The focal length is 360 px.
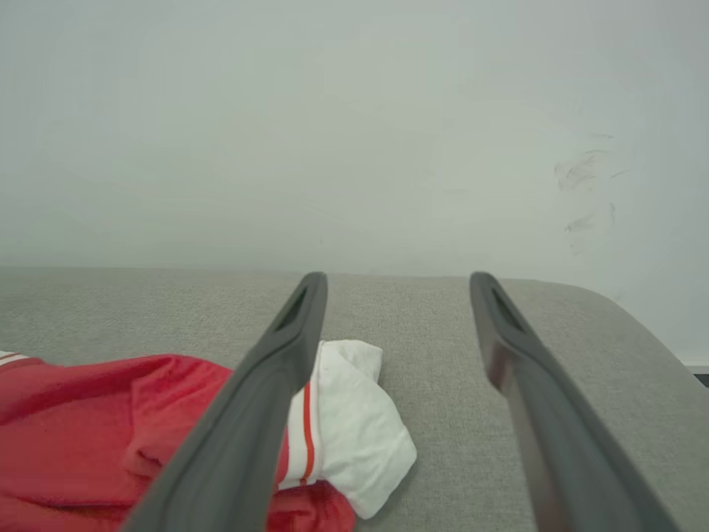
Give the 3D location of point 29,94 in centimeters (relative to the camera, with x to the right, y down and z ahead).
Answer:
(-50.2, -26.5, 58.0)

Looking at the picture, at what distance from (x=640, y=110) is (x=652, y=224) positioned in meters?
0.191

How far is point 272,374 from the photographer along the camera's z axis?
0.078m

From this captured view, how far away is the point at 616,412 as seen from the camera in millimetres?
257

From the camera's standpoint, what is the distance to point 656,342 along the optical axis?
344 mm

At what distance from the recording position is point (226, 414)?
0.223 ft

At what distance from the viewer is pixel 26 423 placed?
0.240 m

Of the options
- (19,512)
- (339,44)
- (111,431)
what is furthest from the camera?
(339,44)

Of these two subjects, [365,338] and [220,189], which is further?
[220,189]

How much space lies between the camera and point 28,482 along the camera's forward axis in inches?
8.22

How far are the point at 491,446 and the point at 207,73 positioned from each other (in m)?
0.587

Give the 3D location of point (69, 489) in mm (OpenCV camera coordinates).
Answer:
(-157, 124, 207)

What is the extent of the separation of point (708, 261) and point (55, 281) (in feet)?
3.251

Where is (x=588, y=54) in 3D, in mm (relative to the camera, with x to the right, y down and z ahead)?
(325, -296, 457)

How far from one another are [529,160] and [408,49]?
0.798ft

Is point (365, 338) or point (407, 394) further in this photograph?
point (365, 338)

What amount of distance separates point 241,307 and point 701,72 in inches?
27.29

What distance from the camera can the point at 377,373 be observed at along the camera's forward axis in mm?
271

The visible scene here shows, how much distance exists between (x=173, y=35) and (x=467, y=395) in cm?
59.8

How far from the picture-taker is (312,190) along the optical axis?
593 mm

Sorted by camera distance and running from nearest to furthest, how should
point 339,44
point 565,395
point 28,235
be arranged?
1. point 565,395
2. point 339,44
3. point 28,235

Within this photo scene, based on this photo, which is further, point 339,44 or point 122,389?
point 339,44

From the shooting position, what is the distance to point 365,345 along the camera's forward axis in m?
0.271
